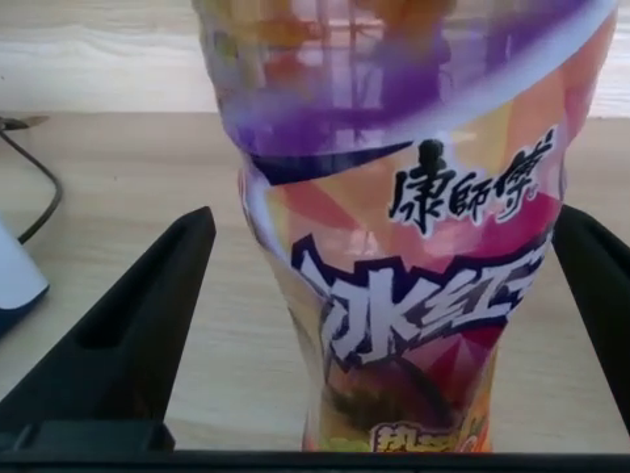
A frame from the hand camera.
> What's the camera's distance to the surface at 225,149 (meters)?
Somewhere near 0.373 m.
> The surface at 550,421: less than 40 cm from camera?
Yep
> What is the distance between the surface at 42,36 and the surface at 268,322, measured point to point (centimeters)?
I'd say 45.4 cm.
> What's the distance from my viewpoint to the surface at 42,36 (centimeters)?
47.4 cm from the camera.
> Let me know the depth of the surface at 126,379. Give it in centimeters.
Depth: 7.4 cm.
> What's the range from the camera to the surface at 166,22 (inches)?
Close to 16.4 in.
